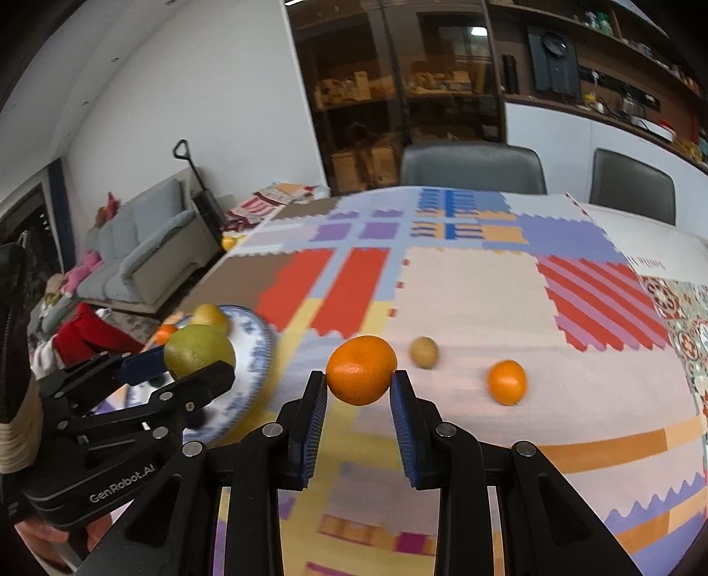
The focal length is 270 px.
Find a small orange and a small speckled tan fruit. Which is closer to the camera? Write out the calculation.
Small orange: at (359, 368), depth ≈ 11.4 cm
Small speckled tan fruit: at (424, 352), depth ≈ 22.3 cm
Comparison: 11.4 < 22.3
Answer: small orange
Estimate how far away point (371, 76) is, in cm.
89.5
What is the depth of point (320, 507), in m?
0.15
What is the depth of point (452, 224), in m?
0.43
